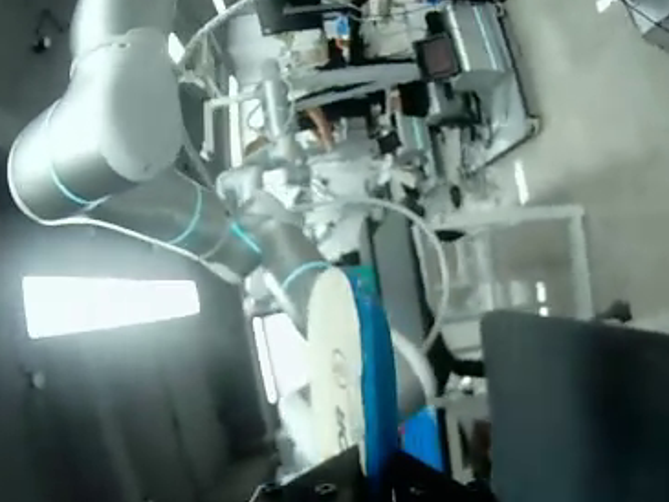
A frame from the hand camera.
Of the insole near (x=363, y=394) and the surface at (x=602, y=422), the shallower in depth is the insole near (x=363, y=394).
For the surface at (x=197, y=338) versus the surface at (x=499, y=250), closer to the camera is the surface at (x=499, y=250).
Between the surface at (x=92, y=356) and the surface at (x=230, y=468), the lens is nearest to the surface at (x=92, y=356).
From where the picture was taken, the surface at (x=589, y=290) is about 1.29 meters away.
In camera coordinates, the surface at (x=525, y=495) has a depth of 0.48 meters.
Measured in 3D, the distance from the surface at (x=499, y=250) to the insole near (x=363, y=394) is 2.25 meters.
